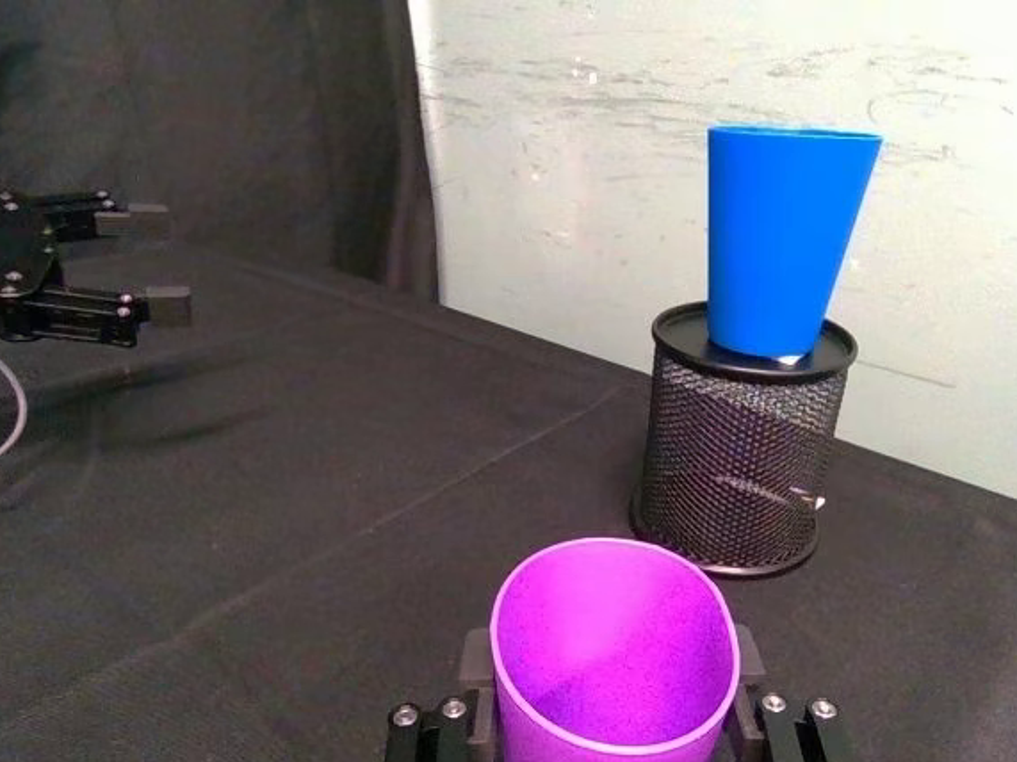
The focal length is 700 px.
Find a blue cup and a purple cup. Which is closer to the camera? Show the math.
Blue cup: at (784, 187), depth: about 24.3 cm
Purple cup: at (615, 645), depth: about 17.1 cm
Comparison: 17.1 < 24.3
Answer: purple cup
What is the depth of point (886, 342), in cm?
65.0
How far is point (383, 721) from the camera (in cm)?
23.3
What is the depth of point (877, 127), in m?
0.59
